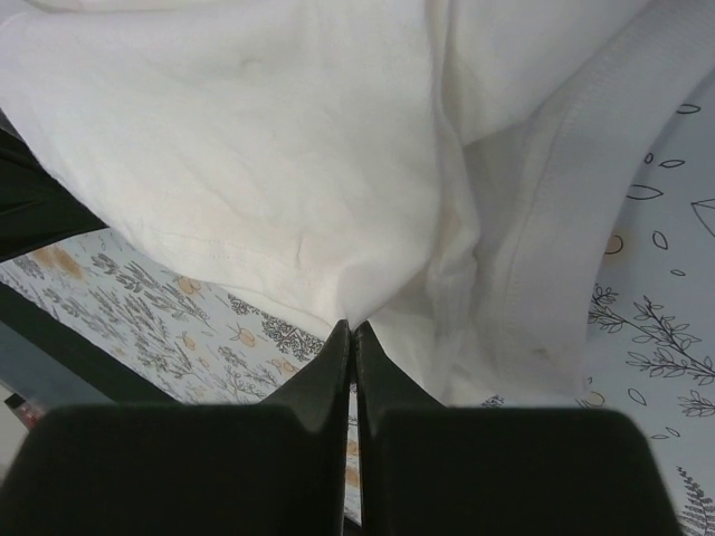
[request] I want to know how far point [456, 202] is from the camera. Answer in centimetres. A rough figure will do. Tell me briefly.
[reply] 12 centimetres.
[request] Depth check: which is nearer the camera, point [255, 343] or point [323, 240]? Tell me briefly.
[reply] point [323, 240]
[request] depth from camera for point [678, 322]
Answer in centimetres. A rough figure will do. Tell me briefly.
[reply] 13 centimetres.
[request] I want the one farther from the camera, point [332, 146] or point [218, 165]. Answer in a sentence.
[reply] Point [218, 165] is the more distant one.
